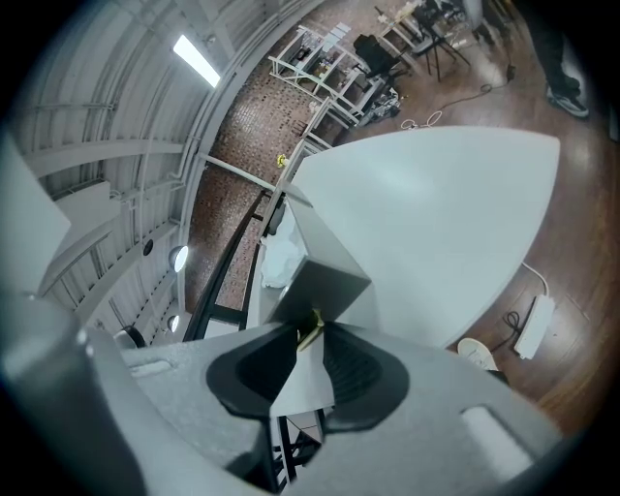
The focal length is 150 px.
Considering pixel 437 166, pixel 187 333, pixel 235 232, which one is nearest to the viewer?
pixel 437 166

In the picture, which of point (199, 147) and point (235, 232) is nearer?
point (235, 232)

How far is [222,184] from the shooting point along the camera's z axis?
2.469 metres

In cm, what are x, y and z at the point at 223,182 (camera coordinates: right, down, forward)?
(-171.6, -126.8, 245.4)

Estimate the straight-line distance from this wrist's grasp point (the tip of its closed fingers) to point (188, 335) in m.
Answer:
0.618

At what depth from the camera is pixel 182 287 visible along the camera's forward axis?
316.1 cm

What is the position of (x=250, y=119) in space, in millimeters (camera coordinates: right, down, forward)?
(-1103, -2331, 2025)

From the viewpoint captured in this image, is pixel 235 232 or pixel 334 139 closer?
pixel 235 232

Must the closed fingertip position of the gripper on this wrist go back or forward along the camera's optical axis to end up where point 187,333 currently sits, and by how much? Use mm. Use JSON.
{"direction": "forward", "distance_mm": 300}

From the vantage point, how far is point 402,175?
0.106 m

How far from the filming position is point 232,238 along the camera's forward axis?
105.0 cm

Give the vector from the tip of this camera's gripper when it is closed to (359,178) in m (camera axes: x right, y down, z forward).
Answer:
(0.066, -0.136, 0.055)

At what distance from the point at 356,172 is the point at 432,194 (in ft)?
0.369

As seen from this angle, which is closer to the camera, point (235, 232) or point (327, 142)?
point (235, 232)

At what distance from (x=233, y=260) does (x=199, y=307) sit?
3059 mm

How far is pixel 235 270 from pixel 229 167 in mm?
2397

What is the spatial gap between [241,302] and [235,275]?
3.422 ft

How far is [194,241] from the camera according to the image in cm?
283.1

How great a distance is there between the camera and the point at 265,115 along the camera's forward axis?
2.054 metres

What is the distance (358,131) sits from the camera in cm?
188.1

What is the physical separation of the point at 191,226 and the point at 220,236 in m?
0.711

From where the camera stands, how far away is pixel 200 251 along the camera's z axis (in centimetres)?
296.7

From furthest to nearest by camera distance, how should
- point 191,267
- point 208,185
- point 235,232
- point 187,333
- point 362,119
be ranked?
1. point 191,267
2. point 208,185
3. point 362,119
4. point 235,232
5. point 187,333

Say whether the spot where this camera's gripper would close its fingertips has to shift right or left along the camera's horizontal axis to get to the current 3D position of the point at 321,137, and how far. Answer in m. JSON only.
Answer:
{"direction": "right", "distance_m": 0.208}

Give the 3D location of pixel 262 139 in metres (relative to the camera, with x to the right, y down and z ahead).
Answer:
(-0.910, -2.020, 2.262)

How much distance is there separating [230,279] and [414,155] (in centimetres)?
414.1

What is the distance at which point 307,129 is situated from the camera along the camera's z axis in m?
1.980
